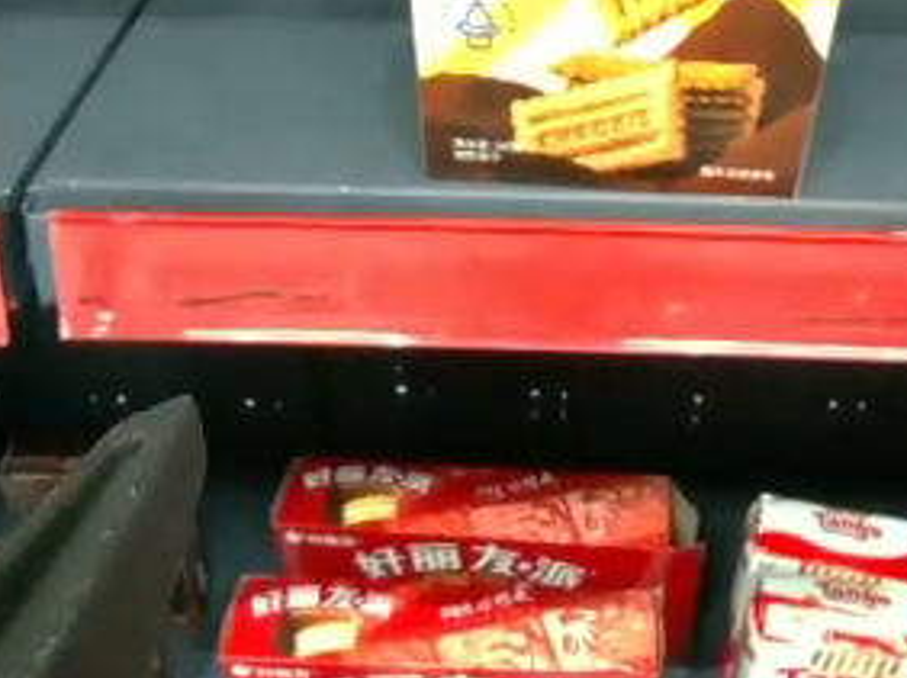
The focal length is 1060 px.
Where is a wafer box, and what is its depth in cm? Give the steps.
Location: (625, 1)
Edges: (416, 40), (831, 40)
Span in pixels = 831 - 416 = 415 px
Real span: about 11.8 cm
Distance = focal length * real span / span in pixels = 1060 * 11.8 / 415 = 30.1 cm
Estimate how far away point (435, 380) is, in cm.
79.7
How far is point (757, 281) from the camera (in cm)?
32.8
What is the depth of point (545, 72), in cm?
31.0
